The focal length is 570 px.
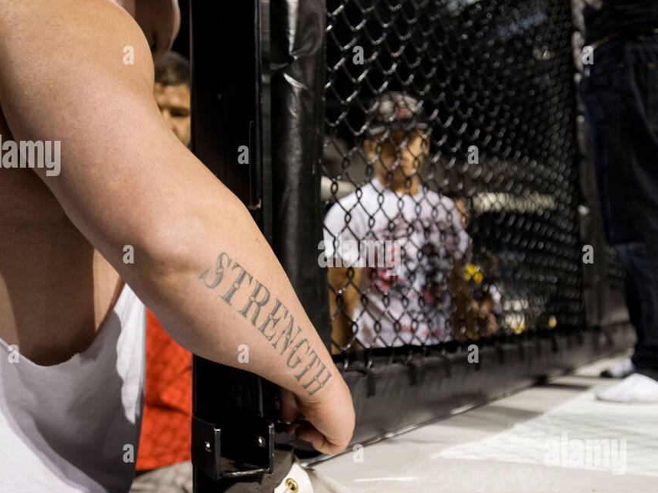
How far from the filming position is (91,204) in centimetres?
57

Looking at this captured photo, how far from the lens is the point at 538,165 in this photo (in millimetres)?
2213

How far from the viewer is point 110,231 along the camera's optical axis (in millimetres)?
565

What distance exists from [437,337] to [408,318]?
46 cm

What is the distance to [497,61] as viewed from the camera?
1946 mm

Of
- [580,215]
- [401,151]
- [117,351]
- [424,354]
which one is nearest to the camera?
[117,351]

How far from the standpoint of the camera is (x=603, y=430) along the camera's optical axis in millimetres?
1177

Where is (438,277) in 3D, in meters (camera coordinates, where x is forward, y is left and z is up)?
(2.04, -0.40, -0.12)

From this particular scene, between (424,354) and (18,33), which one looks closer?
(18,33)

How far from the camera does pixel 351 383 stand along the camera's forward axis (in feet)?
3.40

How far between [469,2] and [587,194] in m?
1.06

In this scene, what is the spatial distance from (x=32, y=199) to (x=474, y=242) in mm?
1784

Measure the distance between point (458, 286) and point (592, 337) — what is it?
2.40ft

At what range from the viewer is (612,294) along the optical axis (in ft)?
9.02

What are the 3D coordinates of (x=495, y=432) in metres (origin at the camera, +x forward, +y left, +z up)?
(1.21, -0.37, -0.42)

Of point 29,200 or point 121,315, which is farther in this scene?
point 121,315

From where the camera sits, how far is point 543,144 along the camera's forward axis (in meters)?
2.23

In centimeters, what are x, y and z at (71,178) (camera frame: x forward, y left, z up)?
(57, 25, 6)

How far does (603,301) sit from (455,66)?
1410 mm

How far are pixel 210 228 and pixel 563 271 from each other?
2001 mm

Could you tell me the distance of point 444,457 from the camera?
1.03 meters

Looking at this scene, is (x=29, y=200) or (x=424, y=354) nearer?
(x=29, y=200)

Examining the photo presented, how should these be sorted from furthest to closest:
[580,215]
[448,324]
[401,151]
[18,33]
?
1. [580,215]
2. [448,324]
3. [401,151]
4. [18,33]
